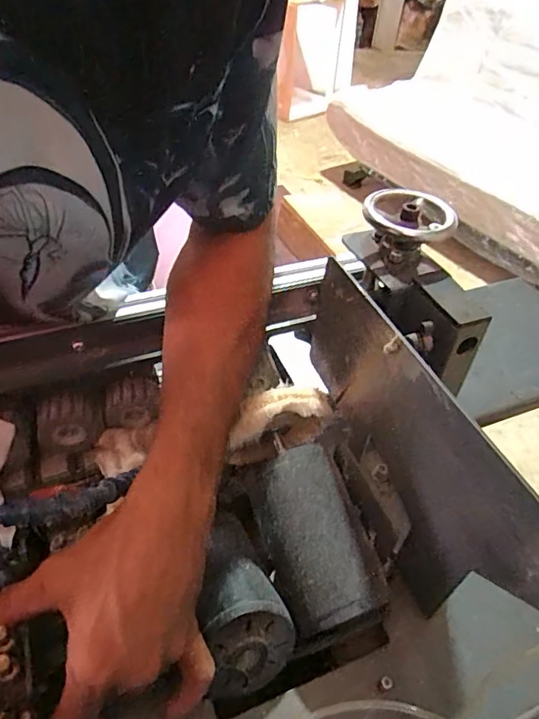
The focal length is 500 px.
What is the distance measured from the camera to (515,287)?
0.706 meters

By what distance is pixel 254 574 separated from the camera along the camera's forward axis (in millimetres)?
372

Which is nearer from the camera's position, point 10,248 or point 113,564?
point 10,248

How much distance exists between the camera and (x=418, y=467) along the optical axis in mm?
357

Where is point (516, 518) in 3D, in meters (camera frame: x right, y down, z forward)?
(0.138, 0.088, 0.280)

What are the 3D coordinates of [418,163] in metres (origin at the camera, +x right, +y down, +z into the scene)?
(0.679, -0.896, 2.292)

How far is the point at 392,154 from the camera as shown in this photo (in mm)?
2378

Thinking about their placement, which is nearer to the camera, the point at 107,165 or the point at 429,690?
the point at 107,165

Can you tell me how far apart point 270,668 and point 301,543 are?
0.303 feet

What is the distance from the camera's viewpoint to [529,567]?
27.7 centimetres

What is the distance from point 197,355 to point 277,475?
118 millimetres

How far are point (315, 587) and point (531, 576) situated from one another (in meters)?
0.143

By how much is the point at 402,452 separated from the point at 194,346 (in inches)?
6.72

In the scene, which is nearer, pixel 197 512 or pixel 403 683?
pixel 197 512

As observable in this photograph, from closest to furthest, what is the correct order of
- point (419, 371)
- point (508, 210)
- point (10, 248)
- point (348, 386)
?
1. point (10, 248)
2. point (419, 371)
3. point (348, 386)
4. point (508, 210)

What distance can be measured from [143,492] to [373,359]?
7.53 inches

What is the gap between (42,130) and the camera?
0.733ft

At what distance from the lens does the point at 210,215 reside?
0.358m

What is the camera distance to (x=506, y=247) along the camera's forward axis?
2.032 m

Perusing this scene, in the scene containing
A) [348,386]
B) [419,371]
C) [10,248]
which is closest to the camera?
[10,248]

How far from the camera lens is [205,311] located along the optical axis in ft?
1.165

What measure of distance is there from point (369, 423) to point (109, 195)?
0.257m

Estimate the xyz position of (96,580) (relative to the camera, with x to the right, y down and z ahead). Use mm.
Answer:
(-98, 125, 284)
